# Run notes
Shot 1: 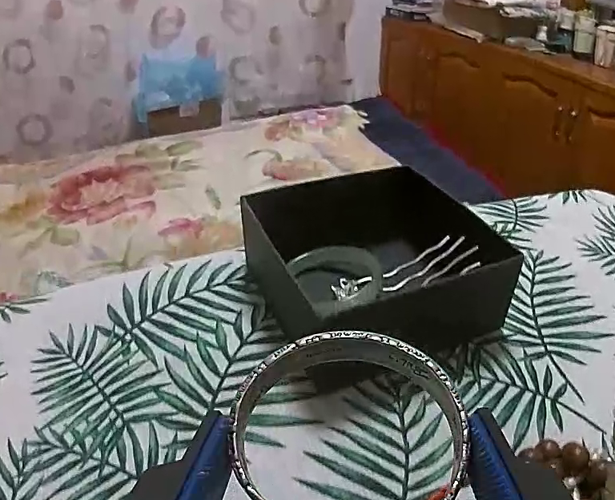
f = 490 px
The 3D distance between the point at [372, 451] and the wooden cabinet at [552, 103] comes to 1522mm.
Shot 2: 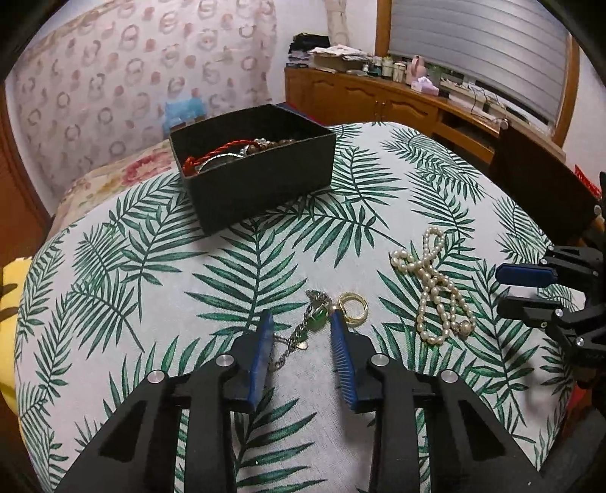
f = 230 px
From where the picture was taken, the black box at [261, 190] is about 175mm away.
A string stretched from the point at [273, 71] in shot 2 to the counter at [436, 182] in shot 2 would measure 2169mm.
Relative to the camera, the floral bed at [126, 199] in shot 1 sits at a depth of 1059mm.
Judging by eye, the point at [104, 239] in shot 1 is 919mm from the camera.
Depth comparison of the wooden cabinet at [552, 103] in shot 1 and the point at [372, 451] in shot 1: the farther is the wooden cabinet at [552, 103] in shot 1.
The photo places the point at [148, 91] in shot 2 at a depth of 1159mm.
